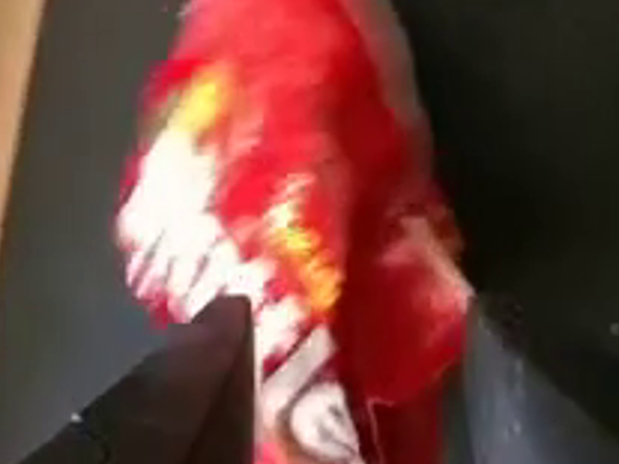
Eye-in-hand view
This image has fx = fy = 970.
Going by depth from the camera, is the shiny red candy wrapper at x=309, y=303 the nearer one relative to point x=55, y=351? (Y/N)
Y.
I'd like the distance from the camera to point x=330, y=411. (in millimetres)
113 millimetres.
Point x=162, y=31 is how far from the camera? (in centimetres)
14.9 centimetres.
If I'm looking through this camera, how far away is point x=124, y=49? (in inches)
6.1 inches.
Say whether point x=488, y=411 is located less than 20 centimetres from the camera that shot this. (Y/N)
Y.
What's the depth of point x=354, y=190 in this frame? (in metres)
0.112 metres.
